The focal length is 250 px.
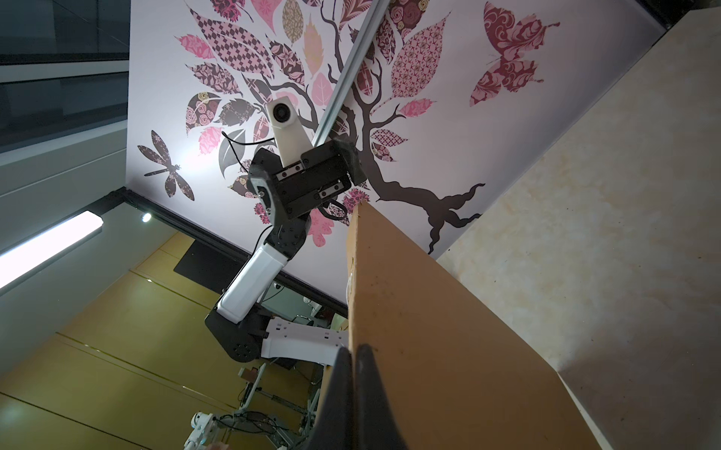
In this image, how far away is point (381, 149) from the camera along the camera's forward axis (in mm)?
658

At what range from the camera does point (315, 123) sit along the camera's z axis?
64.8cm

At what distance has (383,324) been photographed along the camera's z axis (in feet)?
0.356

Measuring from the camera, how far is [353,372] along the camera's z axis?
8.1cm

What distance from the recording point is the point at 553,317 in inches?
14.44

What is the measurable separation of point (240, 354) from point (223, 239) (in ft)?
1.624

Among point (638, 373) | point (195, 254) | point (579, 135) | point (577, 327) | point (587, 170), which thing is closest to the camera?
point (638, 373)

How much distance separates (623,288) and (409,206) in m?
0.464

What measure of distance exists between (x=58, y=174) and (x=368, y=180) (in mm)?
2395

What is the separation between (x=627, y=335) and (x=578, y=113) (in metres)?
0.471

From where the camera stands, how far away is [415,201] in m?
0.718

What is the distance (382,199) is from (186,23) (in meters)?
0.609

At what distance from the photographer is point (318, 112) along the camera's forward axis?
2.077 ft

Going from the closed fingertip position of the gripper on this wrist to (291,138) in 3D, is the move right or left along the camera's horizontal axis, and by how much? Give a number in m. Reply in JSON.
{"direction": "left", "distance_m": 0.077}

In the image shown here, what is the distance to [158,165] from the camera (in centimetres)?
77.3

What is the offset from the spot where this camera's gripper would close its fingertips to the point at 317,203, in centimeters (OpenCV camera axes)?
(-4.5, -6.7, 23.7)

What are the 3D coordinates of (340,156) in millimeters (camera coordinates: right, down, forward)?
(-14, -73, 330)

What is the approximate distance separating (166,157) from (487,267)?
910 millimetres

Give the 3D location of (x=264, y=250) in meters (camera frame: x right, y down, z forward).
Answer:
(-0.149, 0.054, 0.430)

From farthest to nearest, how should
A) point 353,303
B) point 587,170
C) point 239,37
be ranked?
1. point 239,37
2. point 587,170
3. point 353,303

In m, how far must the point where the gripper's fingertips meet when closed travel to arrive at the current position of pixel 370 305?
0.023

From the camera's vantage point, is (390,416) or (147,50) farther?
(147,50)

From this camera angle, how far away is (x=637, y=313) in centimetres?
28.8

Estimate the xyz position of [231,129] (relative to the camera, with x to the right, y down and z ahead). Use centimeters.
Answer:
(-32.8, -22.1, 68.6)

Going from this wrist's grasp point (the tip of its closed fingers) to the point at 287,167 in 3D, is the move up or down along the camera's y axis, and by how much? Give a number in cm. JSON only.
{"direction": "up", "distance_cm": 10.9}

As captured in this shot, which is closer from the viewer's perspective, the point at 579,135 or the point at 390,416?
the point at 390,416

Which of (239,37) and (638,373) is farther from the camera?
(239,37)
